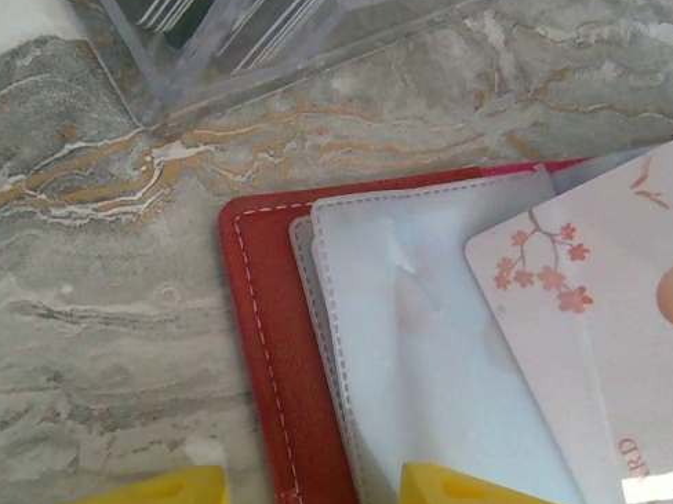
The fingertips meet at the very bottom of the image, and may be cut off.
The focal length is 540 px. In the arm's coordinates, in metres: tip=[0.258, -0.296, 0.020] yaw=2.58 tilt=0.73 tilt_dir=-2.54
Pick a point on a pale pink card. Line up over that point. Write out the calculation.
Pale pink card: at (610, 282)
Going straight down, the gripper lands at: (306, 491)
Gap right in the image: about 0.060 m
Gap up in the image: about 0.039 m
Image right, in the arm's axes = (cos(yaw), sin(yaw)) = (cos(2.58), sin(2.58)) = (-0.846, 0.533)
Image up, in the arm's axes = (-sin(yaw), cos(yaw)) = (-0.533, -0.846)
Move = gap right * image right + gap up * image up = 0.060 * (-0.846, 0.533) + 0.039 * (-0.533, -0.846) = (-0.072, -0.001) m
Goal = tip + move = (0.258, -0.296) + (-0.072, -0.001) = (0.186, -0.297) m
Distance to move = sqrt((-0.072)^2 + (-0.001)^2) = 0.072 m
Lined up already (within 0.02 m)? 0.072 >= 0.02, so no
